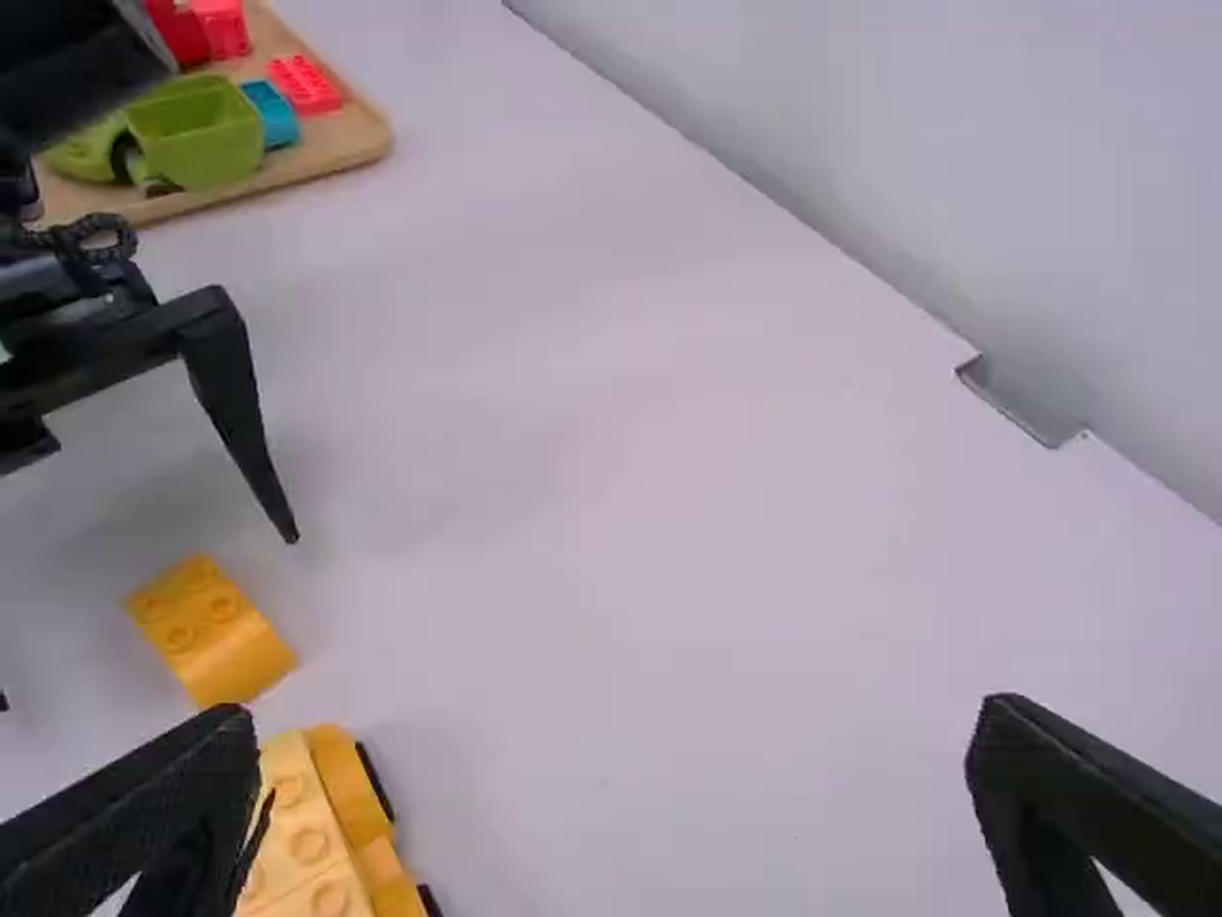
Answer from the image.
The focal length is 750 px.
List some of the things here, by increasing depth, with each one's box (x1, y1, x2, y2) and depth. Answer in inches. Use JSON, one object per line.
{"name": "yellow toy vehicle", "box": [237, 724, 441, 917], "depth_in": 7.7}
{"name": "orange toy block", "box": [128, 554, 296, 709], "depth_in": 9.9}
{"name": "green toy truck", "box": [44, 73, 263, 191], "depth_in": 15.8}
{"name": "blue toy block", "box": [241, 80, 300, 149], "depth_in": 18.5}
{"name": "wooden tray", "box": [36, 0, 393, 225], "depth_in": 19.7}
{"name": "red toy block", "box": [267, 53, 344, 115], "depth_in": 20.6}

